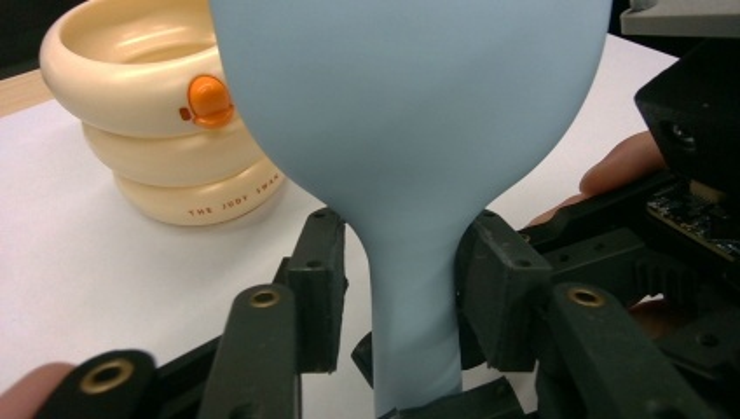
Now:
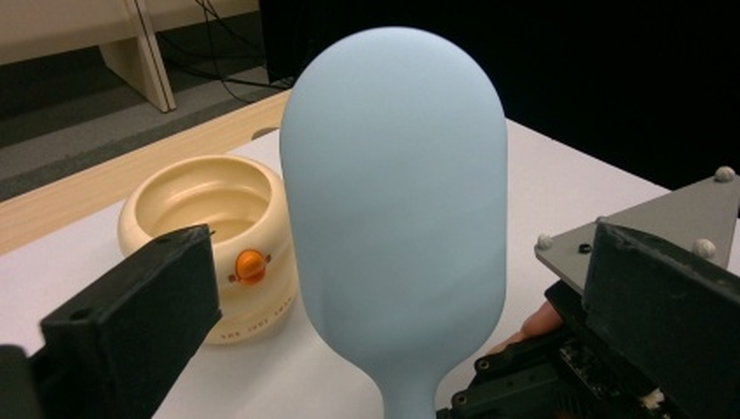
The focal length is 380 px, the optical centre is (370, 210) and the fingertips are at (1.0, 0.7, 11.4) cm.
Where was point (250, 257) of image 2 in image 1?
[207, 85]
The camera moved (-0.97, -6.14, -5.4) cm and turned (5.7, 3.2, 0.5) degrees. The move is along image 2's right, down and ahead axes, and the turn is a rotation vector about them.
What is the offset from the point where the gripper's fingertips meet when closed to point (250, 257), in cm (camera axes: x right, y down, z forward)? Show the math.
Match in image 1: (207, 85)
Lens distortion: small
Corrected for the turn = (207, 85) rotated by (-5.7, -3.2, -0.5) degrees = (185, 125)
Parallax in y = 125 - 257 = -132 px
Pixels from centre = 125 - 210 = -85 px
Depth = (focal length · move down - pixels from centre · move ahead) / parallax = (380 · (-6.14) - (-85) · (-5.4)) / (-132) = (-2333.2 - 459) / (-132) = -2792.2 / (-132) = 21.2 cm
Right of the camera = (x - centre x) · depth / focal length = (250 - 370) · 21.2 / 380 = -6.7 cm
Down from the camera = (y - centre y) · depth / focal length = (257 - 210) · 21.2 / 380 = 2.6 cm
Offset = (right, down, depth) - fingertips = (-6.7, 2.6, 21.2) - (1.0, 0.7, 11.4) = (-7.7, 1.9, 9.8) cm
Between the fingers? no
